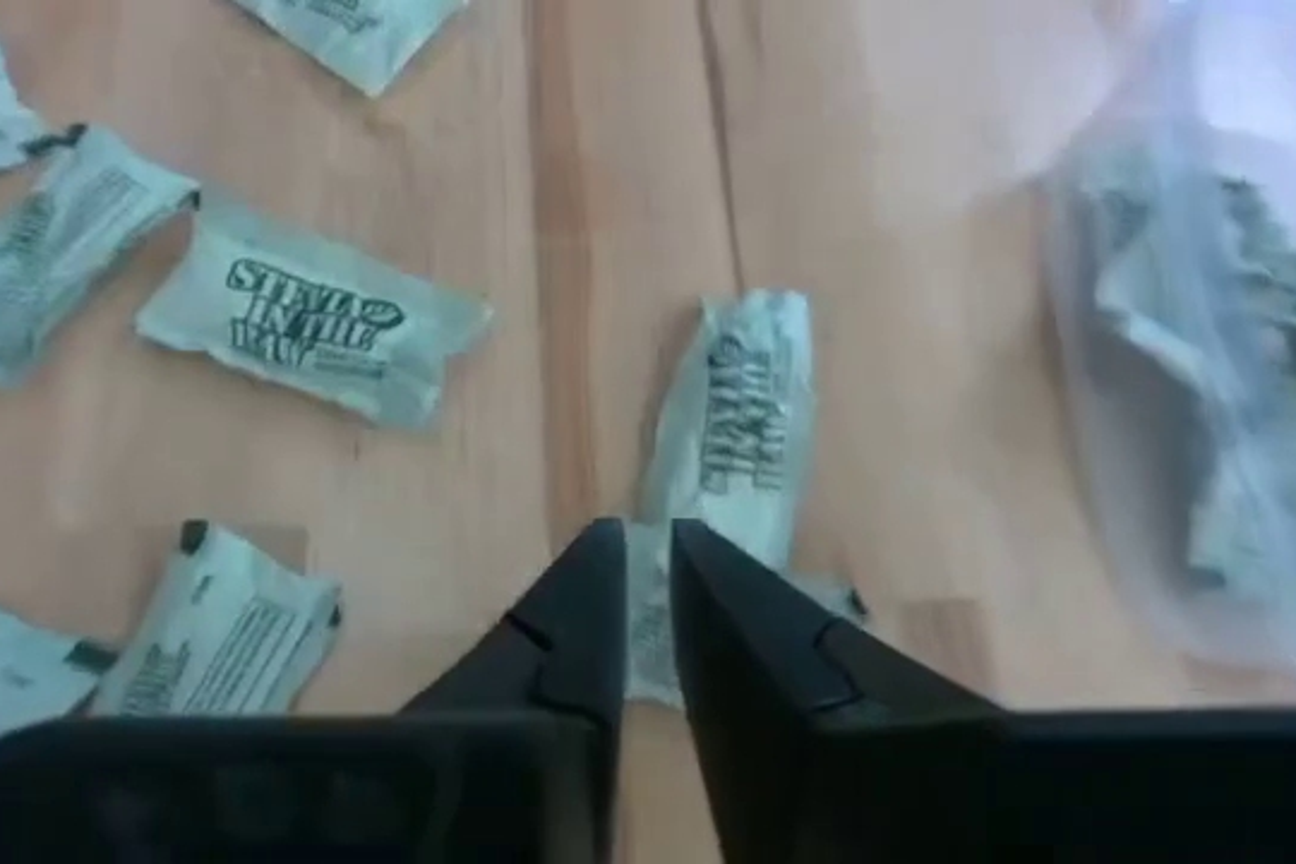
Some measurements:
Prompt: Before I pick it up, is the packet seen at 274,301 wider than 1 centimeter? True or false?
Response: True.

Prompt: Actual length of the packet seen at 274,301, please.
Response: ~5.3 centimeters.

Prompt: Of the two, the pale green paper sachet seen at 366,37 and the packet seen at 274,301, which one is farther back?
Response: The pale green paper sachet.

Prompt: Based on this photo, what's the distance between the packet seen at 274,301 and the pale green paper sachet seen at 366,37?
Response: ~6.6 centimeters.

